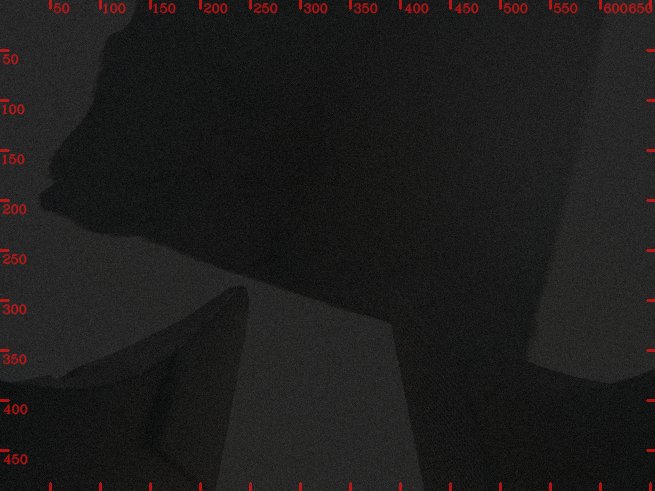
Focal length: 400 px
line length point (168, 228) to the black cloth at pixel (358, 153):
6.2 in
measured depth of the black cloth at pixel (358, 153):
11.3 in
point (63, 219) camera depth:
13.4 in
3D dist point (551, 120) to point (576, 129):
0.6 in
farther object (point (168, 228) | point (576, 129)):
point (168, 228)
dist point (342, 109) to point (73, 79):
10.1 in
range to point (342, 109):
11.6 in
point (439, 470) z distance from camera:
3.4 in
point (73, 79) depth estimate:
14.3 in
